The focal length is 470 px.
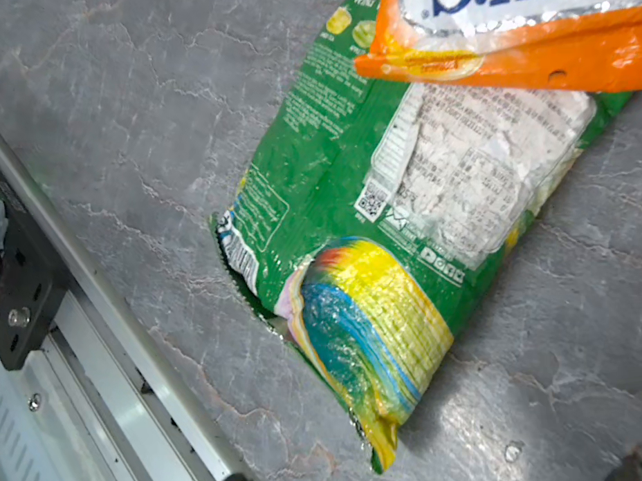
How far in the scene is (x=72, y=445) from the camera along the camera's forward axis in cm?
29.8

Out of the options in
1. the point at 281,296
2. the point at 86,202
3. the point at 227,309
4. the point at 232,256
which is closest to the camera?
the point at 281,296

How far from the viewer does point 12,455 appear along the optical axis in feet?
1.11

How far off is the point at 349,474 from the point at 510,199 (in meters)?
0.12

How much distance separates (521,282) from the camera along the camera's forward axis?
155 millimetres

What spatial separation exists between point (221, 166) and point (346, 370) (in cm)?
14.0

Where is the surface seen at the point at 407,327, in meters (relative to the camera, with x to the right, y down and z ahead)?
(0.030, 0.027, 0.151)

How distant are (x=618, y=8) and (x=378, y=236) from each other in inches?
3.75

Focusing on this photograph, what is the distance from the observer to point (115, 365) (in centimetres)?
29.3

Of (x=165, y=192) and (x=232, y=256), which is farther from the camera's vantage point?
(x=165, y=192)

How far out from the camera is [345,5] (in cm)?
20.0

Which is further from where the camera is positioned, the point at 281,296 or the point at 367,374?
the point at 281,296

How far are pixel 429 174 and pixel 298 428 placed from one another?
12.1 centimetres

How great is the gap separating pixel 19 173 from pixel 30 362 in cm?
13.7

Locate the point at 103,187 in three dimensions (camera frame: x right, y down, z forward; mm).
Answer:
(-133, -32, 333)

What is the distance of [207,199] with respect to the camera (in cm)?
26.8

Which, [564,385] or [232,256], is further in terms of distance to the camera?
[232,256]

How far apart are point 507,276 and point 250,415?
135 millimetres

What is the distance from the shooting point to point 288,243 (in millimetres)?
184

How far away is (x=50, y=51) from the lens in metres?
0.41

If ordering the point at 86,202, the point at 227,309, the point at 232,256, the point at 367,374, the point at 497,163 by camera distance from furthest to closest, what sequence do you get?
the point at 86,202 → the point at 227,309 → the point at 232,256 → the point at 367,374 → the point at 497,163

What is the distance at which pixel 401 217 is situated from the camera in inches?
6.14

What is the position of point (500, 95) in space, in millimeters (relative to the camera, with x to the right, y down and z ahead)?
(58, -44, 142)
